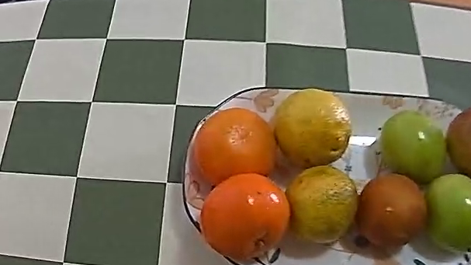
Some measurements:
<question>If the camera panned right, would the plate near (350, 257)'s distance from the centre of the view grow?</question>
<answer>No</answer>
<question>If the robot shifts sideways to the camera's right, does it go toward or away from the plate near (350, 257)?</question>
<answer>Toward</answer>
<question>With image x growing to the right, if the target is the orange near (247, 212) and the gripper is at the brownish-orange fruit near (393, 205), is the error (target x minus gripper x) negative or positive?</question>
<answer>Negative</answer>
<question>In a photo editor, should I drag the brownish-orange fruit near (393, 205) right or left to bring it horizontally closer to the orange near (247, 212)?</question>
<answer>Left</answer>
